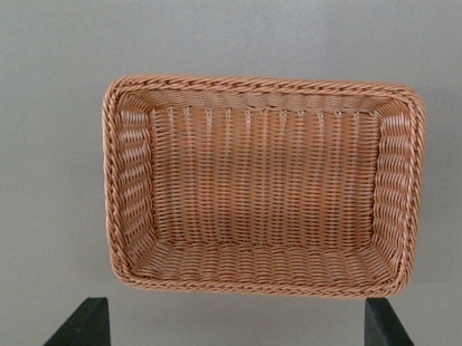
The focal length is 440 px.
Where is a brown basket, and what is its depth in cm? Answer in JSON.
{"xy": [251, 185], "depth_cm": 53.3}
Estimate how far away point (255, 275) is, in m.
0.509
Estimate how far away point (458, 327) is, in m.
0.566
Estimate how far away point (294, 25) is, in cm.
50.5
